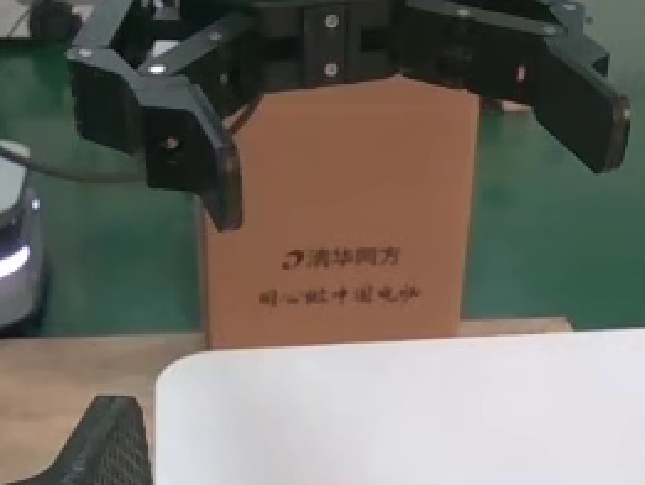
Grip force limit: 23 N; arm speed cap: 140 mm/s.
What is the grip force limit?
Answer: The grip force limit is 23 N.
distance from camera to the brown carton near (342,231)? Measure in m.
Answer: 1.67 meters from the camera.
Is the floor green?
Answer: Yes, the floor in the background is green.
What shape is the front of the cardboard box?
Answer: Rectangular and upright
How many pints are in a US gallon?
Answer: There are 8 pints in a US gallon.
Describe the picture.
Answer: A black robot gripper hangs in front of a brown cardboard box with Chinese writing, with a white surface in the foreground and a green floor behind.
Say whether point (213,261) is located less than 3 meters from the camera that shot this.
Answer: Yes
